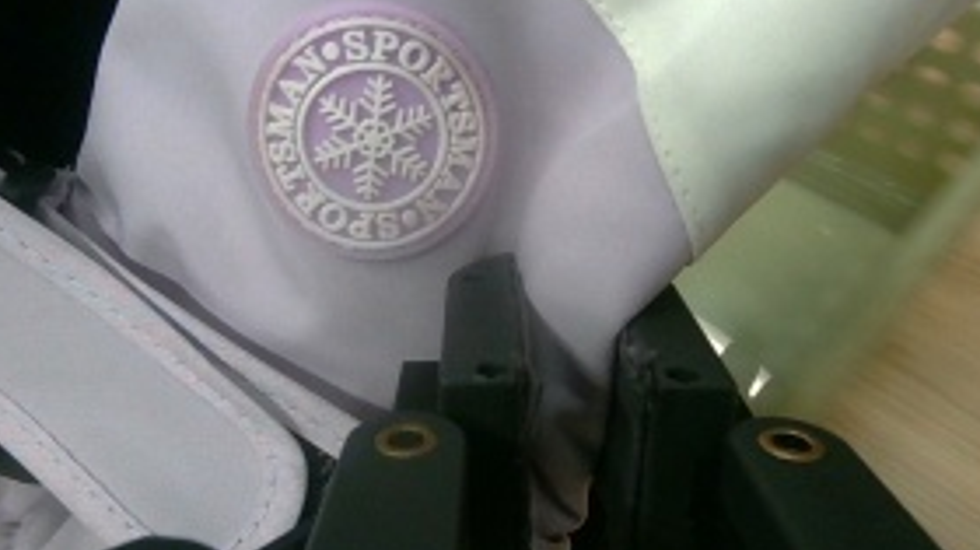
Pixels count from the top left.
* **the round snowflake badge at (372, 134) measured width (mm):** 27
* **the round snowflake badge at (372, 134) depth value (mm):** 89
